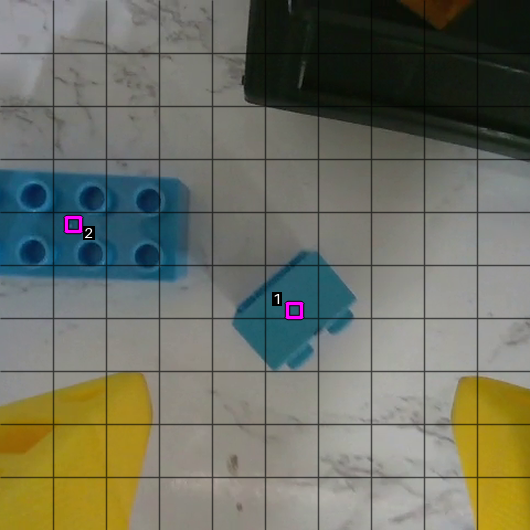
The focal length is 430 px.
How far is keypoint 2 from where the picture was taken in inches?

Approximately 5.0 in

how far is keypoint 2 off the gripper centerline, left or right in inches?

Left: 2.7 in

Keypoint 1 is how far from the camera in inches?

Approximately 4.8 in

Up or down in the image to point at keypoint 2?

Up

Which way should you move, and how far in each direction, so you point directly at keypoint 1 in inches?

Left: 0.1 in; up: 0.0 in

